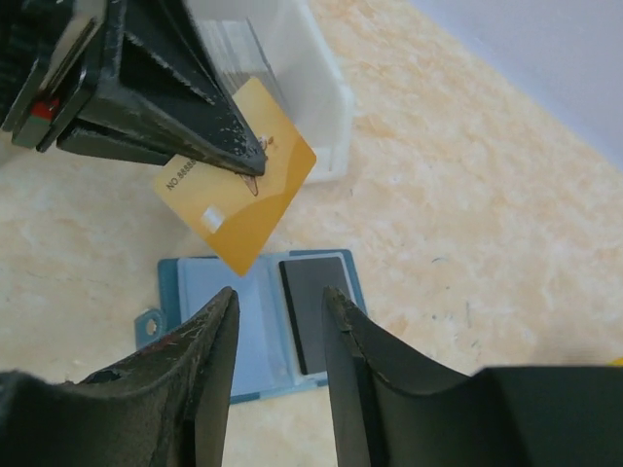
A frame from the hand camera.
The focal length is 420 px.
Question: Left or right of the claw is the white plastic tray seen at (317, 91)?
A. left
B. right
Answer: B

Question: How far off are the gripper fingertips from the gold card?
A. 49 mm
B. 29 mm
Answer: A

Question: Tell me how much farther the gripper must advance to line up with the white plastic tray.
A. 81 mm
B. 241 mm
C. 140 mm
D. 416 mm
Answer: B

